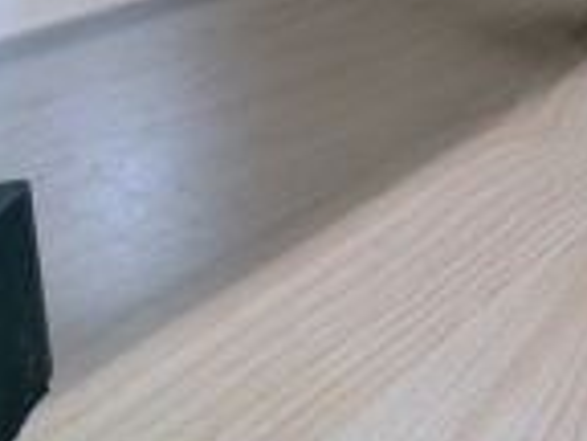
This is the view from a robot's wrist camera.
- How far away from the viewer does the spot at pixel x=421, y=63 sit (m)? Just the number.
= 0.550
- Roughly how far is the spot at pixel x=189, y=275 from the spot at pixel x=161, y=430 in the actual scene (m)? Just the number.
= 0.082
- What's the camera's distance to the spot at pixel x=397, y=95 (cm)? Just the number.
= 51.1
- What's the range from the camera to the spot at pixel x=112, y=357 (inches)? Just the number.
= 12.7
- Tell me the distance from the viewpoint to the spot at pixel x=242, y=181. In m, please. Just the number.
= 0.424
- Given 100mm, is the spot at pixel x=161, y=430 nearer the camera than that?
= No
